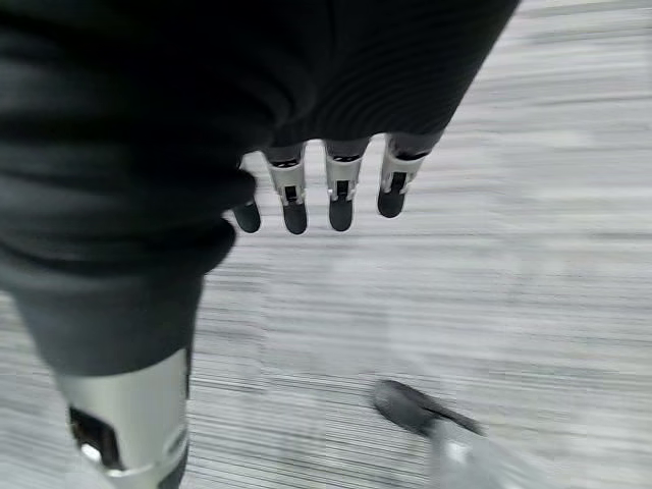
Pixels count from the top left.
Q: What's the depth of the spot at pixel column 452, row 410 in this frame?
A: About 55.4cm.
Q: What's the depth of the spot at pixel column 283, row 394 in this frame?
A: About 62.5cm.
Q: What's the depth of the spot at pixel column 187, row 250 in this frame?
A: About 5.9cm.
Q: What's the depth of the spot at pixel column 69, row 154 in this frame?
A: About 4.8cm.
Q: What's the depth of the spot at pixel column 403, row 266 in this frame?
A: About 62.9cm.
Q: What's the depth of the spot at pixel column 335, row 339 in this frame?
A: About 62.7cm.
